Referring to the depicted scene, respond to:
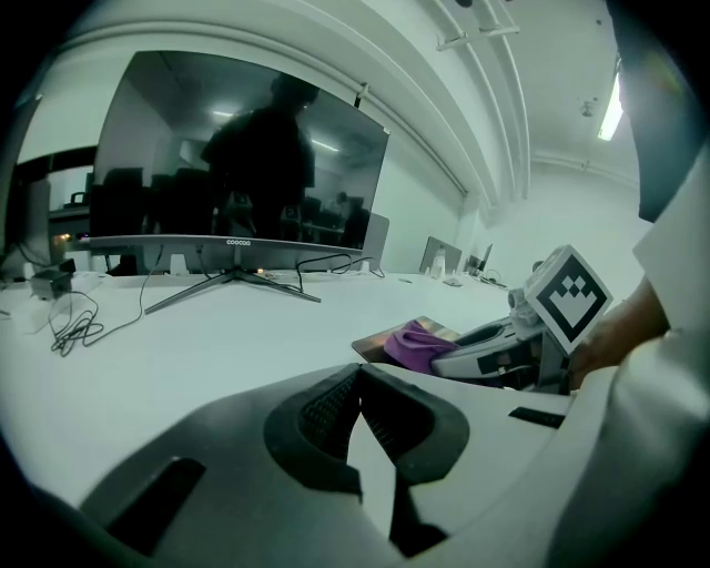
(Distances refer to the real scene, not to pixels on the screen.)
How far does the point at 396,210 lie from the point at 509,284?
7.716 ft

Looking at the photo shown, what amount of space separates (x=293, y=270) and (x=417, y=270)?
4.215 feet

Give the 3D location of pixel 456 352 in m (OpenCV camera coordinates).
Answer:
(0.111, 0.077, 0.162)

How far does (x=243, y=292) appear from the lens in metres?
0.32

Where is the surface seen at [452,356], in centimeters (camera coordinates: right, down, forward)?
(10.3, 8.0, 15.8)

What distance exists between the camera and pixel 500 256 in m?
2.12

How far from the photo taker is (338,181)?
1.127ft

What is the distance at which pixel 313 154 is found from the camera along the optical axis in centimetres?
28.7

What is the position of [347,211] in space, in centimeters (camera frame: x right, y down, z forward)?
(-2.1, -17.4, 38.9)

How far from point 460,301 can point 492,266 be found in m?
2.37

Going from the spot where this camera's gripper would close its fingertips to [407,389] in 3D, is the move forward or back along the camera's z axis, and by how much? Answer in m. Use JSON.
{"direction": "back", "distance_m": 0.038}

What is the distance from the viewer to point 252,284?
363 mm

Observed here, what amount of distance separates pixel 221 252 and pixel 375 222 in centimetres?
52.7

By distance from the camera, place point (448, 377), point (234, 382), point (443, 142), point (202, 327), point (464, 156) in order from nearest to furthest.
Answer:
1. point (234, 382)
2. point (448, 377)
3. point (202, 327)
4. point (443, 142)
5. point (464, 156)

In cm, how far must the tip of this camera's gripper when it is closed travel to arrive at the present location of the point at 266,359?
14.4

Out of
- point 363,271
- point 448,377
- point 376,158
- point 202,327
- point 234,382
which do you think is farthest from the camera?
point 363,271

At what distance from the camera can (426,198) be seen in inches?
49.76

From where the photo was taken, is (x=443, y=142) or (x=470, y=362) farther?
(x=443, y=142)

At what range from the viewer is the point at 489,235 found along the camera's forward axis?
220.0 centimetres

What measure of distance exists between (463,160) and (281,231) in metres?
1.71

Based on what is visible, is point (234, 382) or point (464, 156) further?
point (464, 156)

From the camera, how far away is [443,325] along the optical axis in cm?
36.8

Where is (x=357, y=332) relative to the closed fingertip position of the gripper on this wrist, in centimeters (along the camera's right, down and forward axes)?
(-0.6, 3.4, 17.5)

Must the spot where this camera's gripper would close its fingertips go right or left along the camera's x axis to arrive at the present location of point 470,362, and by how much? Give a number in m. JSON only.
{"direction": "right", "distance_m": 0.107}

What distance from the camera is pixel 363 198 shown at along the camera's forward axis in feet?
1.31

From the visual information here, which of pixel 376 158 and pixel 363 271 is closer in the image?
pixel 376 158

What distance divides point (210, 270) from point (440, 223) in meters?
1.81
